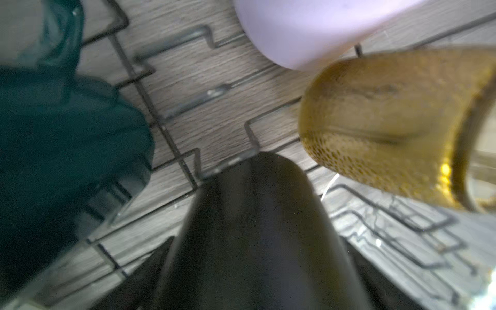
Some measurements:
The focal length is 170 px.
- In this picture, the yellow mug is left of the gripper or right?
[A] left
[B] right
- [B]
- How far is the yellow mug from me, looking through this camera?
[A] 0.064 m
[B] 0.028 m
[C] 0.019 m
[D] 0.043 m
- [A]
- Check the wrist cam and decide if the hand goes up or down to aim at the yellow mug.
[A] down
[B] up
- [B]
